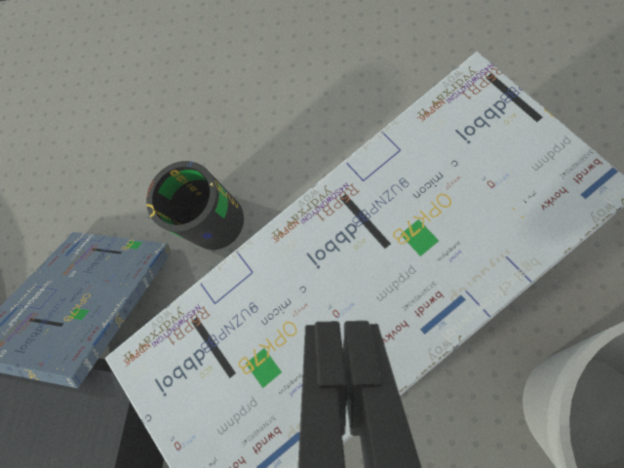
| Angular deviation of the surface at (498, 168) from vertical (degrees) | 90 |
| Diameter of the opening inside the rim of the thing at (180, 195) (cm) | 3 |
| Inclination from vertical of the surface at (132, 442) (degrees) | 0 |
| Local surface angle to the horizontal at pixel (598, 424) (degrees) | 0 |
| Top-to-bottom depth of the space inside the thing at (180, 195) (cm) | 5 |
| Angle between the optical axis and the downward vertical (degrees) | 18 |
